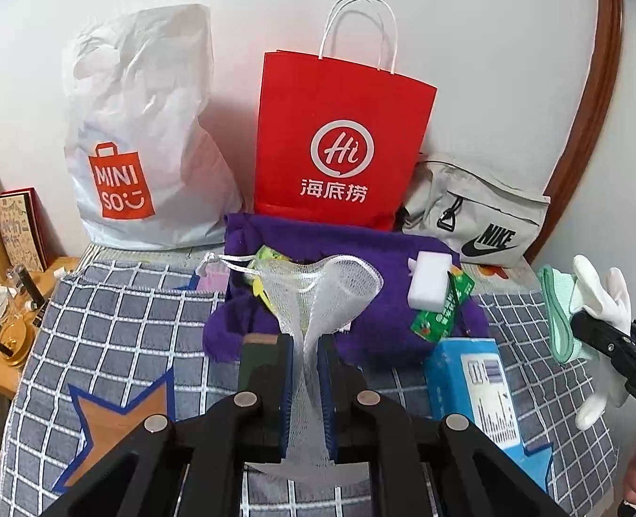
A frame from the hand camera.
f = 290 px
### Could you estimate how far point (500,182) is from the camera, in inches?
17.4 in.

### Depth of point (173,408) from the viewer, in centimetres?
23.0 cm.

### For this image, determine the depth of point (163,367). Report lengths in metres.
0.261 m.

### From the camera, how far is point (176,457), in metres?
0.058 m.

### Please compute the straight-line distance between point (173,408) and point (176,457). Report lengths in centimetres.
22.0 cm.

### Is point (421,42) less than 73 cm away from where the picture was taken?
Yes.

